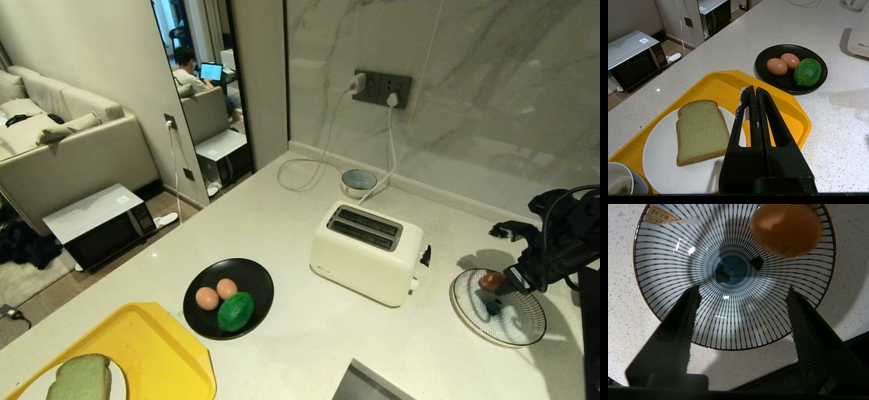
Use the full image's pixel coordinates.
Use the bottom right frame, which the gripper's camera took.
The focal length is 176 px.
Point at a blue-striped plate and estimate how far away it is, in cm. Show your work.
Location: (674, 266)
Edge pixels: (636, 277), (831, 277)
Apparent span = 831 − 636 = 195 px
Real span ≈ 19.1 cm
Depth = focal length × real span / apparent span = 176 × 19.1 / 195 = 17.2 cm
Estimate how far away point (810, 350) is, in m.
0.086
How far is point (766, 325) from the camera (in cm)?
20.5
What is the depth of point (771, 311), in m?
0.201
